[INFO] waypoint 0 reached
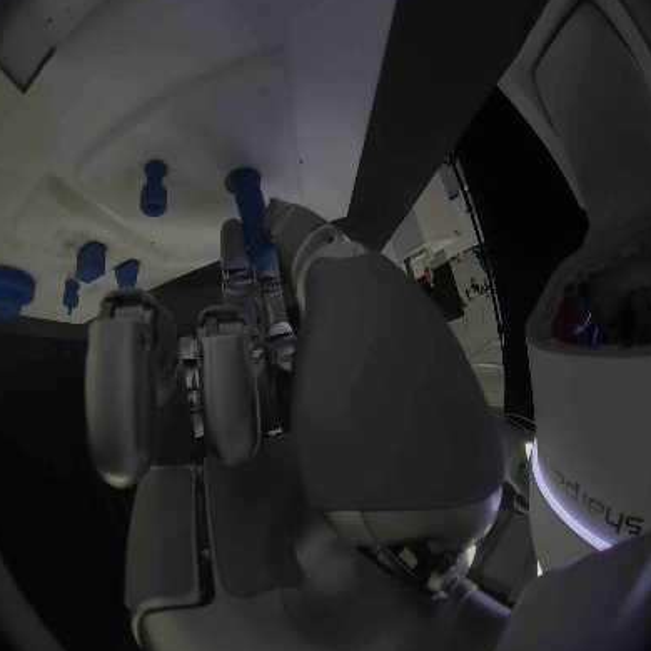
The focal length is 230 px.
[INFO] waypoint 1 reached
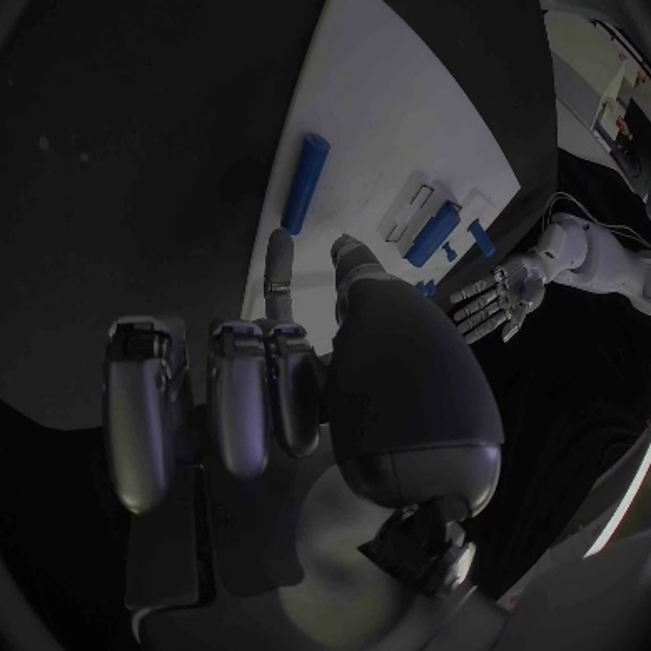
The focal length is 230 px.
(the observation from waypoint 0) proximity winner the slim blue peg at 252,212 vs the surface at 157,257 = the slim blue peg at 252,212
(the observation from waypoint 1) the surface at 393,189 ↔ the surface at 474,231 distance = 18 cm
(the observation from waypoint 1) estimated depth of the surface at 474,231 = 25 cm
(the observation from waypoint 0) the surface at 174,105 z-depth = 6 cm
